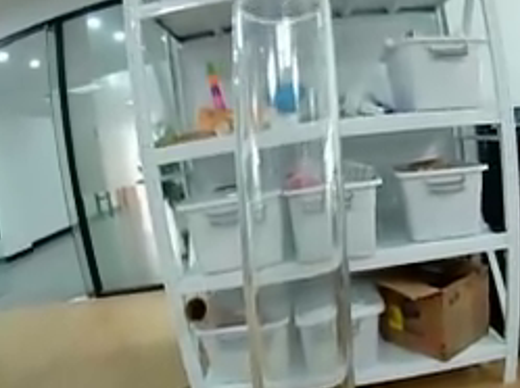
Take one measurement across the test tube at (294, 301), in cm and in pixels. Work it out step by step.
Actual size ~ 2.3 cm
Endpoints: (246, 304), (350, 298)
Size in pixels = sqrt((350 - 246)**2 + (304 - 298)**2) = 104 px
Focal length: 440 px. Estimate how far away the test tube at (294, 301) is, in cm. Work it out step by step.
Distance = focal length * actual size / size in pixels = 440 * 2.3 / 104 = 9.7 cm
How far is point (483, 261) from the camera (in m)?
1.607
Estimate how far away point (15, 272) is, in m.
3.510
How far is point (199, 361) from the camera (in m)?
1.436
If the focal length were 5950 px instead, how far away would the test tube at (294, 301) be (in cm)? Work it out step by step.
Distance = focal length * actual size / size in pixels = 5950 * 2.3 / 104 = 131.6 cm
